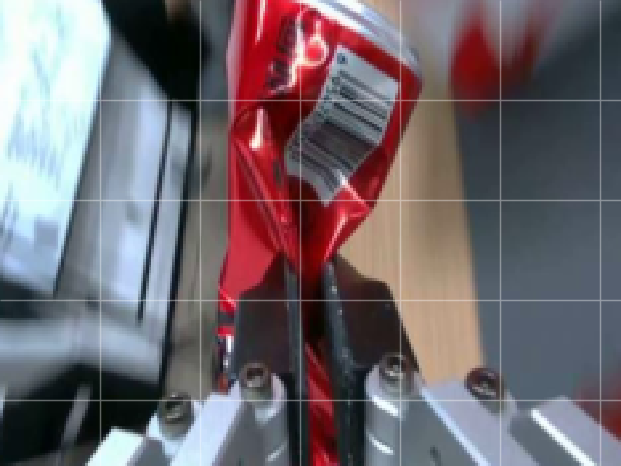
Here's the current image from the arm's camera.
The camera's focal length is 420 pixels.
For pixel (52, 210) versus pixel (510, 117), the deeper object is pixel (52, 210).
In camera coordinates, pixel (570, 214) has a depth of 41.1 centimeters.
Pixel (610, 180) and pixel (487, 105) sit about 14.9 centimeters from each other.
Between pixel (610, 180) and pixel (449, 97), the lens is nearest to pixel (610, 180).
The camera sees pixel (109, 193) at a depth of 220.0 centimeters.
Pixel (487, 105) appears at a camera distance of 50.8 centimeters.
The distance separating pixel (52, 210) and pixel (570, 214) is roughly 222.1 centimeters.
